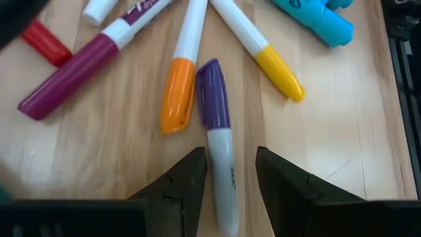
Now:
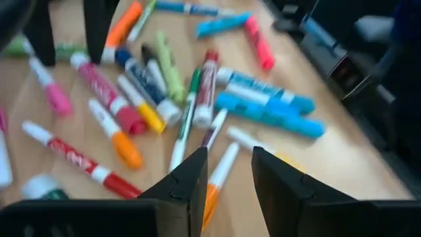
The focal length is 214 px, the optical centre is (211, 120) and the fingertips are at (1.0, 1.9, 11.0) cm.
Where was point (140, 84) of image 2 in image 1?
out of view
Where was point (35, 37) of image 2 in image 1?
out of view
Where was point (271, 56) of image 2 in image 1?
out of view
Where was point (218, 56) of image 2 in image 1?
out of view
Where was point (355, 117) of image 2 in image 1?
[392, 41]
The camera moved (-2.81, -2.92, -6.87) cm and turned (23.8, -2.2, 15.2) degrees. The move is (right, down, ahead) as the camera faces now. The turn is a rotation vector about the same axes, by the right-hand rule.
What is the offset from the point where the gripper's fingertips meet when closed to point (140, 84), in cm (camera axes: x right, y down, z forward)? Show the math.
In image 1: out of view, so can't triangulate
Depth ~ 22.1 cm
Right of the camera = (x - centre x) * depth / focal length = (140 - 211) * 22.1 / 214 = -7.3 cm
Down from the camera = (y - centre y) * depth / focal length = (84 - 120) * 22.1 / 214 = -3.7 cm
From the fingertips = (right, down, depth) - fingertips = (-7.3, -3.7, 22.1) - (1.0, 1.9, 11.0) = (-8.3, -5.6, 11.1) cm
Would the fingertips close on that exact spot? no
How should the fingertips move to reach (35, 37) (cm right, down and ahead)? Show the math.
In image 1: out of view, so can't triangulate
Depth ~ 14.0 cm
Right of the camera ~ -11.7 cm
Down from the camera ~ -5.5 cm
From the fingertips = (right, down, depth) - fingertips = (-11.7, -5.5, 14.0) - (1.0, 1.9, 11.0) = (-12.7, -7.4, 3.0) cm
Would the fingertips close on that exact spot? no
